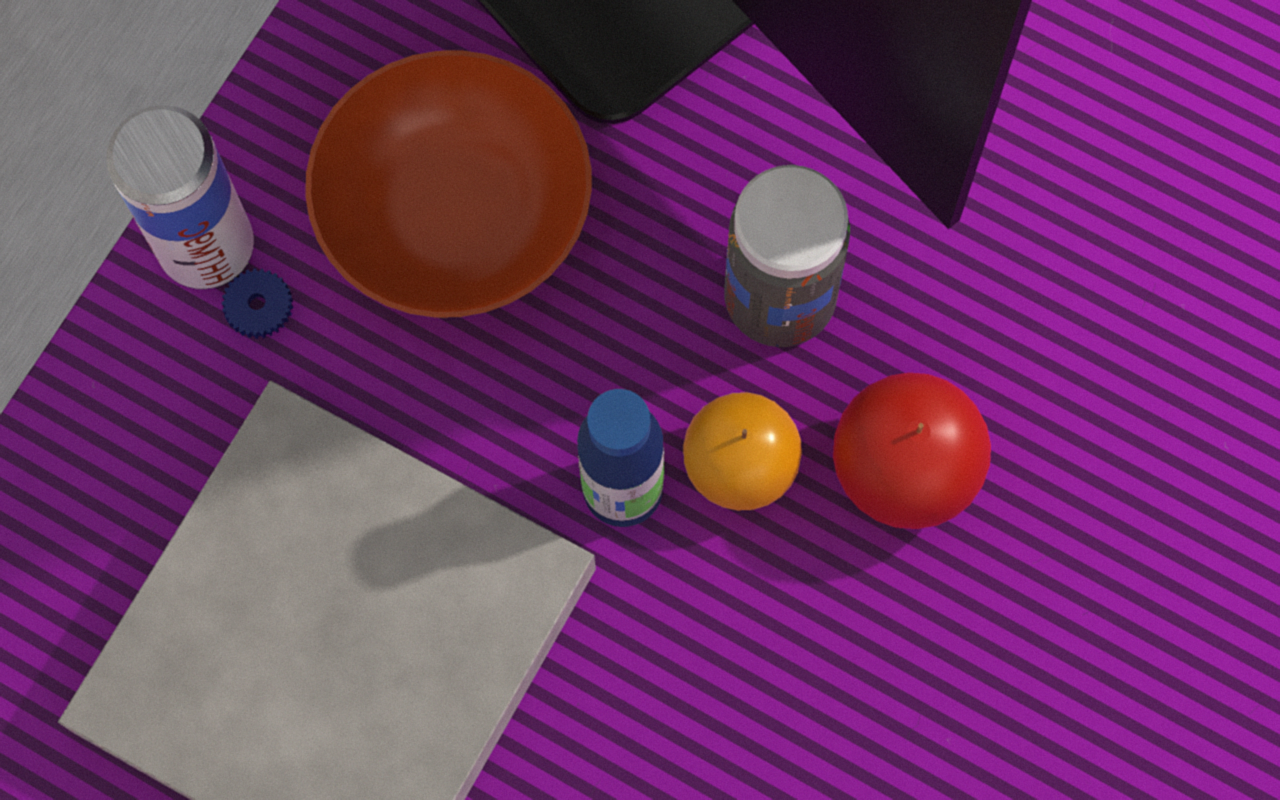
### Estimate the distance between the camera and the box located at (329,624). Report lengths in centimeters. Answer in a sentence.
The range from the camera to the box located at (329,624) is 125 centimeters.

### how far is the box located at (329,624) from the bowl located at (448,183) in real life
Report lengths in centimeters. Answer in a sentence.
As the crow flies, the bowl located at (448,183) to the box located at (329,624) is 26 centimeters.

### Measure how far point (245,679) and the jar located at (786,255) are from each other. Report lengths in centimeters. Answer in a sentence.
The segment joining point (245,679) and the jar located at (786,255) has a length of 34 centimeters.

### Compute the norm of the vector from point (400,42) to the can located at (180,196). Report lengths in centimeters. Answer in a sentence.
The real-world distance between point (400,42) and the can located at (180,196) is approximately 21 centimeters.

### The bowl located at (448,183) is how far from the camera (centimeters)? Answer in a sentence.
The bowl located at (448,183) is at a depth of 135 centimeters.

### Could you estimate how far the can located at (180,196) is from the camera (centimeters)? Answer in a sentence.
From the viewpoint of this photo, the can located at (180,196) is 121 centimeters away.

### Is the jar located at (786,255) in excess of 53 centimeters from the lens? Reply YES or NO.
YES

